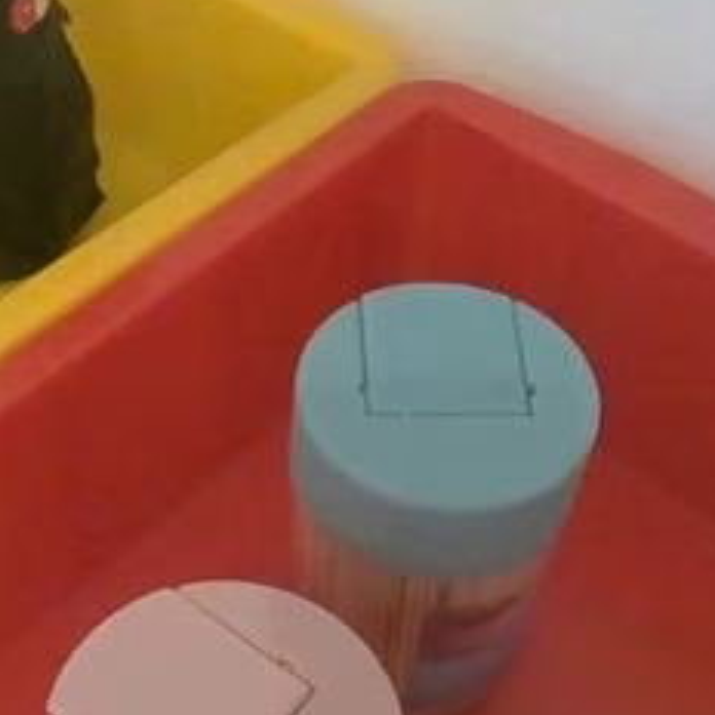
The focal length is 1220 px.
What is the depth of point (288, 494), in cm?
28.9
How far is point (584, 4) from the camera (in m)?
0.260
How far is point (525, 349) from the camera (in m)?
0.203
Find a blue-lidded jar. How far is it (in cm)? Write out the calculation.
Position in the image: (448, 411)
Opposite edges: (295, 441), (549, 544)
Size in pixels = sqrt((549 - 295)^2 + (544 - 441)^2) = 274 px
Physical size ≈ 4.6 cm
Distance from the camera = focal length * physical size / size in pixels = 1220 * 4.6 / 274 = 20.5 cm
